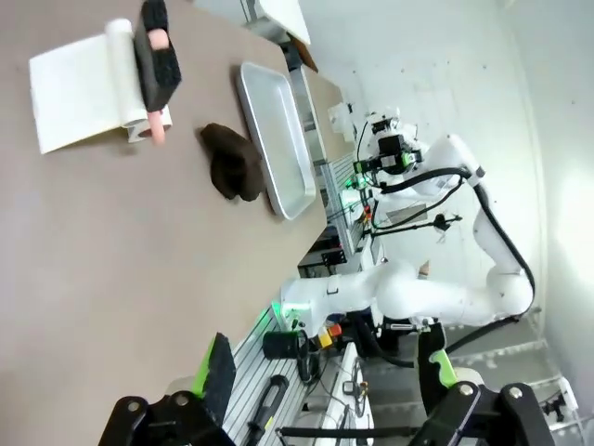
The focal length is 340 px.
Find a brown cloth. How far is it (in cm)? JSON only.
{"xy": [236, 171], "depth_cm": 52.3}
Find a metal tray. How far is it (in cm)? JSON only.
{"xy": [269, 106], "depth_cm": 78.8}
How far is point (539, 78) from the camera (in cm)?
238.6
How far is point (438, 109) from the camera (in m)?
3.140
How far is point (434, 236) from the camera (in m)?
3.533
